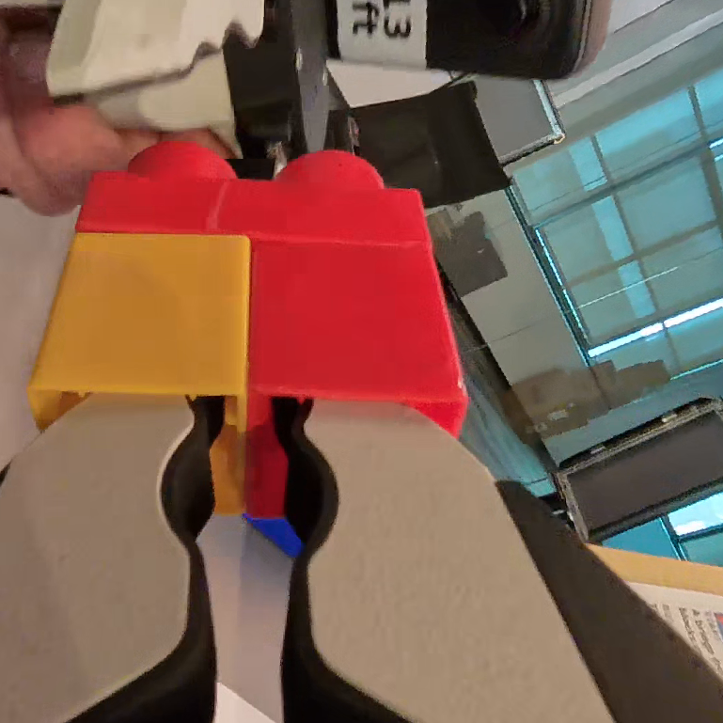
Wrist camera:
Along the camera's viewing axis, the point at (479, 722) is 6.8 cm out.
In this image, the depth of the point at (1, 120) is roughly 19.3 cm.
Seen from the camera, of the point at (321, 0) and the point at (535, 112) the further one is the point at (535, 112).
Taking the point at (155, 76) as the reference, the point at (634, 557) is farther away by 31.7 cm.
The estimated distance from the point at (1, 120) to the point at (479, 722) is 19.2 cm.
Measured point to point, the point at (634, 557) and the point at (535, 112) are 173.6 cm apart.
